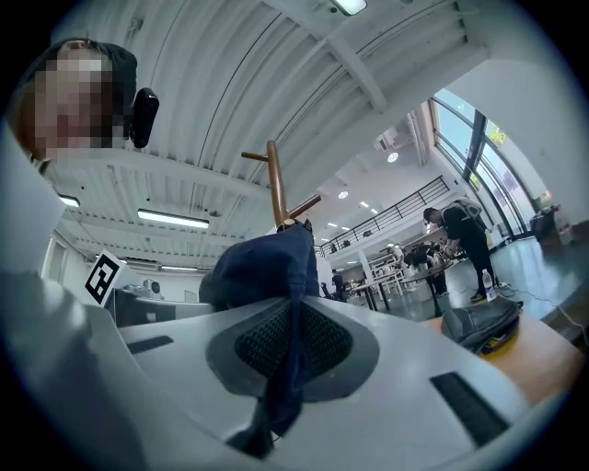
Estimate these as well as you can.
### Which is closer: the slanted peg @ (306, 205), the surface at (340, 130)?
slanted peg @ (306, 205)

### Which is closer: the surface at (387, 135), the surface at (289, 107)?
surface at (289, 107)

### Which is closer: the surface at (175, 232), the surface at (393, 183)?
surface at (175, 232)

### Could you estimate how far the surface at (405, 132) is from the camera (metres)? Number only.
3.69

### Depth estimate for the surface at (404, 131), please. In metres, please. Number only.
3.66

